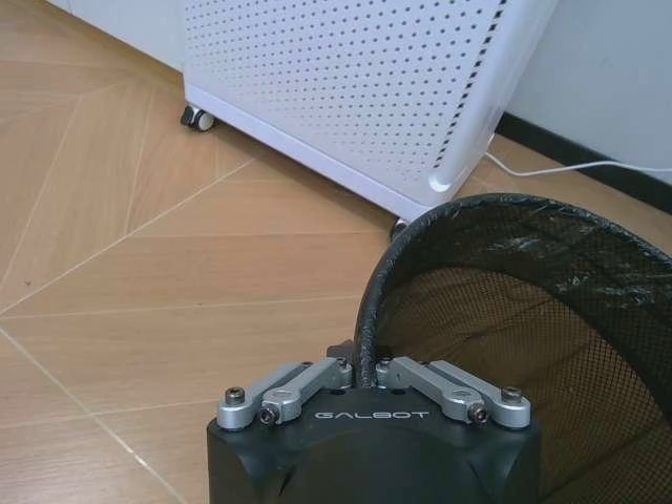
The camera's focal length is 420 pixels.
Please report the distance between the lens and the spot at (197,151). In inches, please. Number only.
32.6
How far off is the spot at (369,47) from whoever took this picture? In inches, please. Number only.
22.0
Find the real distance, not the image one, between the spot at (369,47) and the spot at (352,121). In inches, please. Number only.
4.7
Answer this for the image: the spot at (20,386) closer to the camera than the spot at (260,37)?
yes
